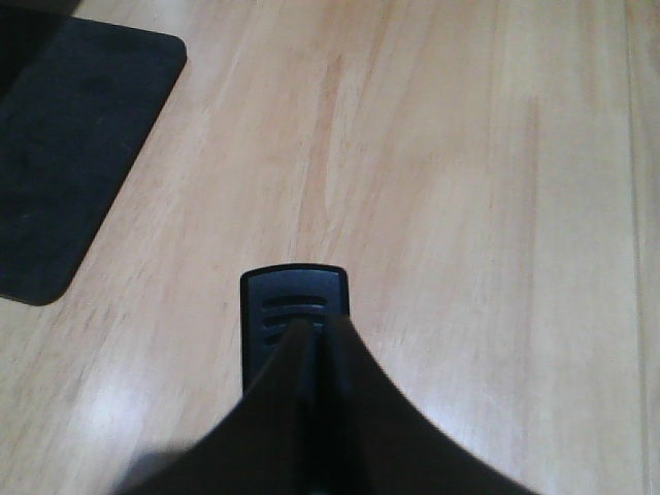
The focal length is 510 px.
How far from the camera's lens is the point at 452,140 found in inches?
10.81

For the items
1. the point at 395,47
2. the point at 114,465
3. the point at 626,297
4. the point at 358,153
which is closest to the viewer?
the point at 114,465

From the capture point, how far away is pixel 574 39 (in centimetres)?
30.5

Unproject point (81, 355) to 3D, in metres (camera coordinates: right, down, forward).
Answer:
(-0.102, 0.055, 0.223)

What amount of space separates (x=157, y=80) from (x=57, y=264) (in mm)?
116

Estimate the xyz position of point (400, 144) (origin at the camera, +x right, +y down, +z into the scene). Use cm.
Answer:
(4.4, -4.5, 27.5)

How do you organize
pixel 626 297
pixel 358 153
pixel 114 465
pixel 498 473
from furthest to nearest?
pixel 358 153, pixel 626 297, pixel 114 465, pixel 498 473

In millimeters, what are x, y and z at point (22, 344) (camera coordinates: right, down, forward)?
(-130, 51, 226)

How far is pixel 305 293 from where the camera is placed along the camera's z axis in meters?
0.137

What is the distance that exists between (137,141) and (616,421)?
10.03 inches

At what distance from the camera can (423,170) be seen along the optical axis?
0.268 m

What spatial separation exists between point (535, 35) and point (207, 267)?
9.29 inches

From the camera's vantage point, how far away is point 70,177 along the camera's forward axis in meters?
0.257

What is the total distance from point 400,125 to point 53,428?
21.8cm

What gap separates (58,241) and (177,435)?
4.21 inches

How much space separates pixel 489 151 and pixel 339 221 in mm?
88

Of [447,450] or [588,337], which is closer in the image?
[447,450]

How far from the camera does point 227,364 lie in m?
0.219

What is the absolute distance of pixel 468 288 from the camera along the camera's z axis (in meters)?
0.236

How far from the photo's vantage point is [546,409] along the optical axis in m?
0.210

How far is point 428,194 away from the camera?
0.859 ft

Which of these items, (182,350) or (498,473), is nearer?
(498,473)

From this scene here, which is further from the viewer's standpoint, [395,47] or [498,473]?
[395,47]
